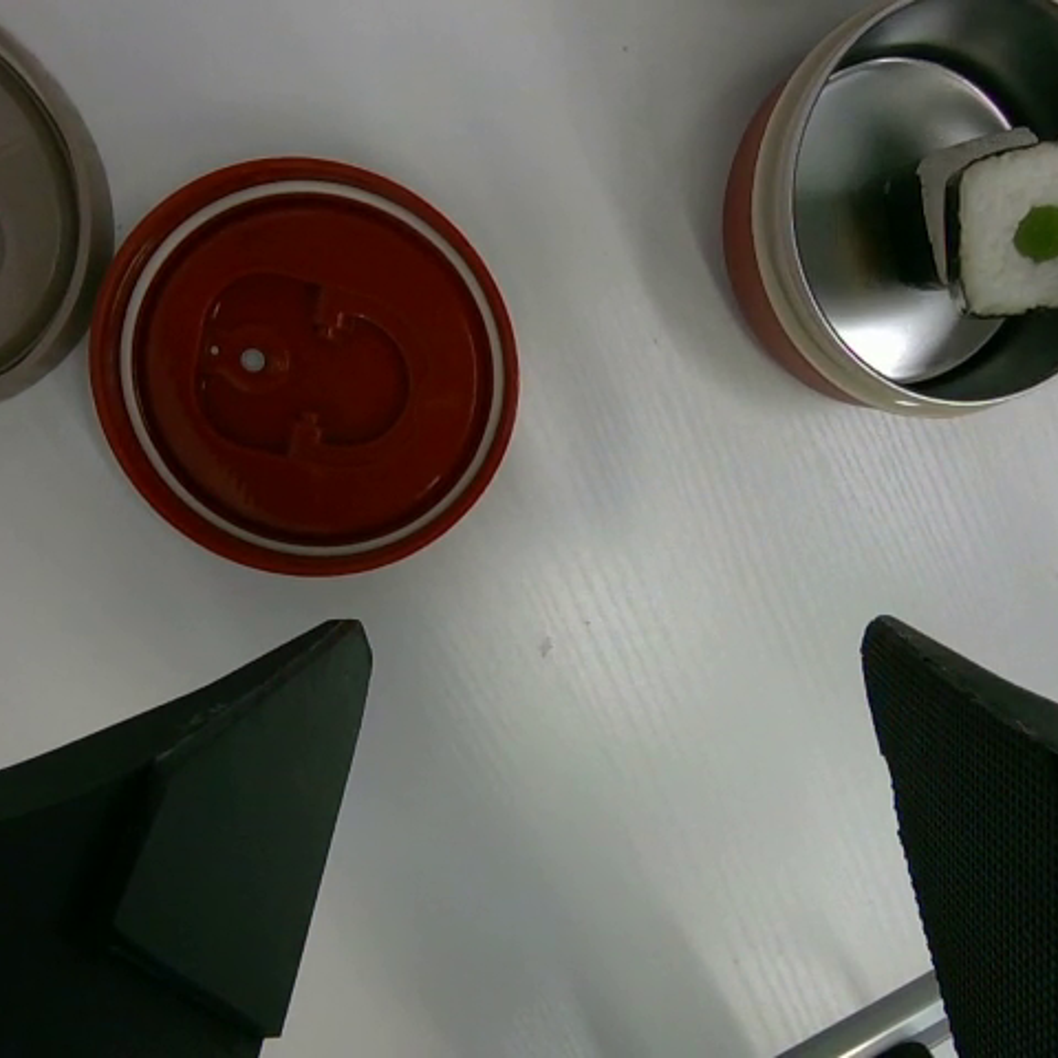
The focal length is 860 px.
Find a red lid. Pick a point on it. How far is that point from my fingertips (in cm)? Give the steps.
Where the fingertips would meet: pixel (607, 641), depth ≈ 14.9 cm
Red lid: pixel (305, 358), depth ≈ 25.2 cm
Ahead = object depth - fingertip depth = 25.2 - 14.9 = 10.3 cm
Right of the fingertips ≈ -8.8 cm
Down from the fingertips ≈ -7.0 cm
Distance = sqrt(ahead^2 + right^2 + down^2) = sqrt(10.3^2 + (-8.8)^2 + (-7.0)^2) = 15.2 cm
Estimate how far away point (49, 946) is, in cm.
6.8
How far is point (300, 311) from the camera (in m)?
0.25
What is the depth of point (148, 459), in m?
0.25
